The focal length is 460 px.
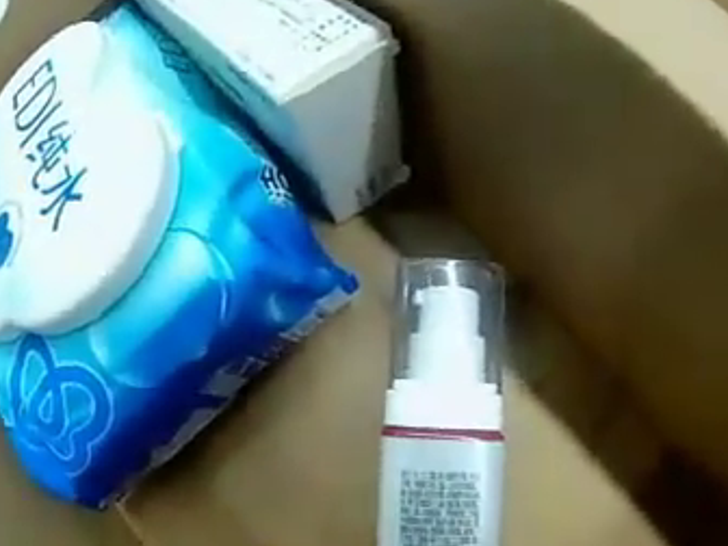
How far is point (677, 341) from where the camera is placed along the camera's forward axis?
0.07m

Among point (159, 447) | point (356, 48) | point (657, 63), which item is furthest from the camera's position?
point (159, 447)

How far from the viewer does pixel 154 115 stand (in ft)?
0.29

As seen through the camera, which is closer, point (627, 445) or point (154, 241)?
point (154, 241)

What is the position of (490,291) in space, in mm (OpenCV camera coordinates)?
(31, 4, 109)

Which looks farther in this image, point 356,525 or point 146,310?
point 356,525

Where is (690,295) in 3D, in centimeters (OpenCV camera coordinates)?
(5.4, 0.2, 6.3)

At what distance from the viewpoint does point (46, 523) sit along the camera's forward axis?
91 mm

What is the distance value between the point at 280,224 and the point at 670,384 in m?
0.09

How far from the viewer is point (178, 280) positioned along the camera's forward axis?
8.4 centimetres

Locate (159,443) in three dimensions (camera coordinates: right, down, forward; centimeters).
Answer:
(-5.2, 3.9, 9.9)

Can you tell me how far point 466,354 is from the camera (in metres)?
0.10

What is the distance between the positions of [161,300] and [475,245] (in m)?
0.09

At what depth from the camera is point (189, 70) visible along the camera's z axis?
124mm

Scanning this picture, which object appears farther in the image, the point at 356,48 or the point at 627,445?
the point at 627,445

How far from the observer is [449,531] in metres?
0.09

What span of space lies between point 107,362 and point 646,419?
137 millimetres

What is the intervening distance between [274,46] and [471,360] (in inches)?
3.19

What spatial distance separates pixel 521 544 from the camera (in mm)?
104

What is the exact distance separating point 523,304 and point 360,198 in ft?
0.18

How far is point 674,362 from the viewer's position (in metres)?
0.08

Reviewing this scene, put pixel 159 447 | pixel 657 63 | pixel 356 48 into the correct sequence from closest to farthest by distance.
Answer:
pixel 657 63 < pixel 356 48 < pixel 159 447
